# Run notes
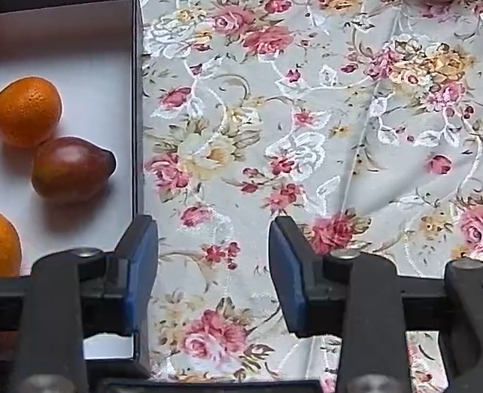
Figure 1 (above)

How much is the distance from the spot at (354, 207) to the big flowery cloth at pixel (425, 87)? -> Around 9.4 centimeters.
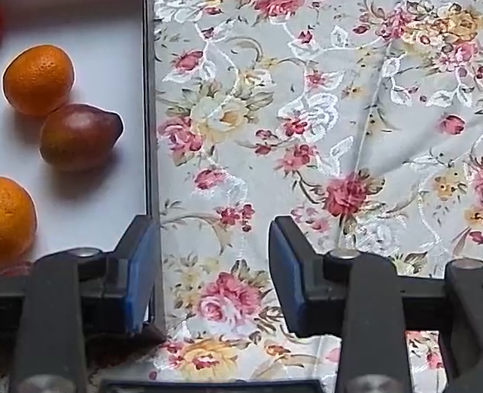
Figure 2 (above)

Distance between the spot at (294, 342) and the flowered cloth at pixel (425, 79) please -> Around 16.3 centimeters.
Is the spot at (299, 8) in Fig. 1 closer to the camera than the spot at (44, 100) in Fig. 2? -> No.
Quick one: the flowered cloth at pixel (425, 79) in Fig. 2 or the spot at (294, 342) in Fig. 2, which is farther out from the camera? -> The flowered cloth at pixel (425, 79) in Fig. 2.
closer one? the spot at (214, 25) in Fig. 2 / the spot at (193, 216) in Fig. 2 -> The spot at (193, 216) in Fig. 2.
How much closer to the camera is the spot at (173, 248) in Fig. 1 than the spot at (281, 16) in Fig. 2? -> 5.1 centimeters.
